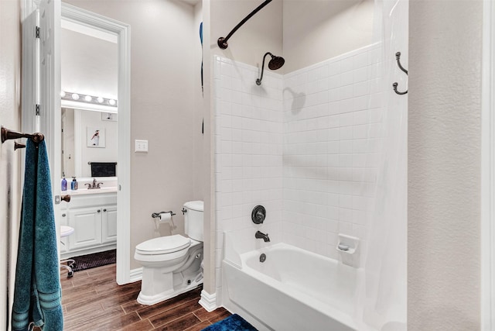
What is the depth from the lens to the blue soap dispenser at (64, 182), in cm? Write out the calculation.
Edges: (63, 172), (64, 191)
Physical size across the line of sight ~ 23.8 cm
Apparent size = sqrt((64 - 63)**2 + (191 - 172)**2) = 19 px
Focal length ~ 260 px
Distance = focal length * physical size / apparent size = 260 * 23.8 / 19 = 325.7 cm
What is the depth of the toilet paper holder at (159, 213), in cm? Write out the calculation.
Edges: (151, 215), (175, 213)
Physical size across the line of sight ~ 24.0 cm
Apparent size = sqrt((175 - 151)**2 + (215 - 213)**2) = 24 px
Distance = focal length * physical size / apparent size = 260 * 24.0 / 24 = 260.0 cm
